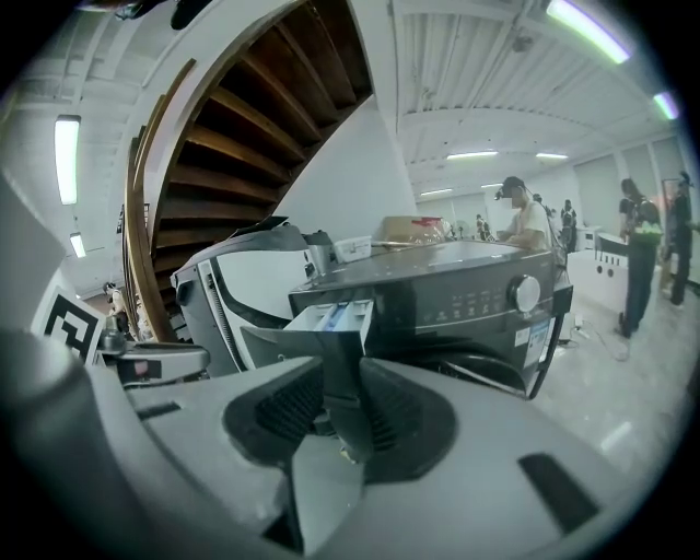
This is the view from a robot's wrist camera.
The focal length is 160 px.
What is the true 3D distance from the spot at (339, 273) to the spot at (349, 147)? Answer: About 172.9cm, straight-line.
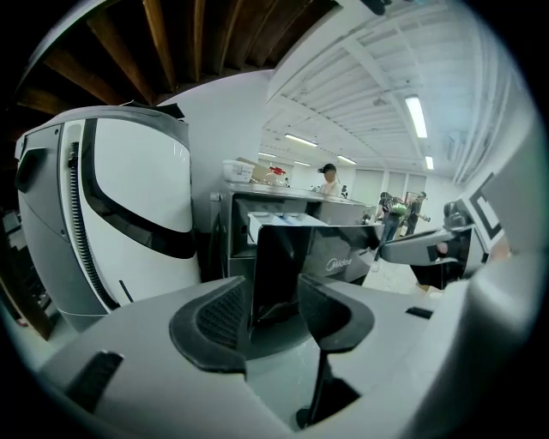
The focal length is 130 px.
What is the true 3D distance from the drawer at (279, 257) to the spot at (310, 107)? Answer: About 334.6cm, straight-line.
